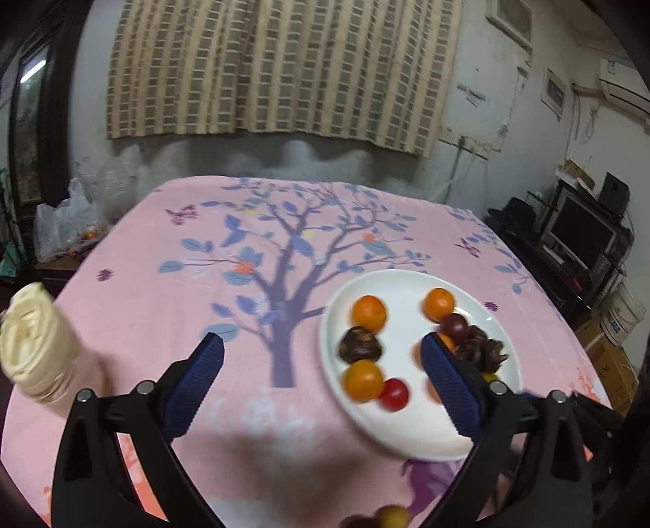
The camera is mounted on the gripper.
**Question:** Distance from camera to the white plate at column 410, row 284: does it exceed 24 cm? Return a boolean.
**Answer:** True

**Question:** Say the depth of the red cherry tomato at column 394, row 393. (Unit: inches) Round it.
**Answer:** It's 8 in away.

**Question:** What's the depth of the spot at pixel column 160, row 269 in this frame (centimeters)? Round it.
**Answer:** I'd say 30 cm.

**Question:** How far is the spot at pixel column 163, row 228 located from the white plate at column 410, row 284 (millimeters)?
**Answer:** The distance is about 409 mm.

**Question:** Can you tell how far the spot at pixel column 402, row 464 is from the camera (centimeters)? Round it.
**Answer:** It's roughly 16 cm from the lens.

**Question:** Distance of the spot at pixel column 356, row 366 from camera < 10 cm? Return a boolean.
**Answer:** False

